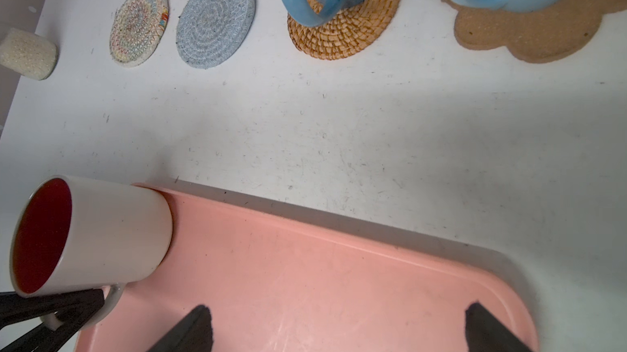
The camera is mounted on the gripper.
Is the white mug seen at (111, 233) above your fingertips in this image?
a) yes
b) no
a
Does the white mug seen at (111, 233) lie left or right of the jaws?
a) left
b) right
a
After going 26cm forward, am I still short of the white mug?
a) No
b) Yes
a
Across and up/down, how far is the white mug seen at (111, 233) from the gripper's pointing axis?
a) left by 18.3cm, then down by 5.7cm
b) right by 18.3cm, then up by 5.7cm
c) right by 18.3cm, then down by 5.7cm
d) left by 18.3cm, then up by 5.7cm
a
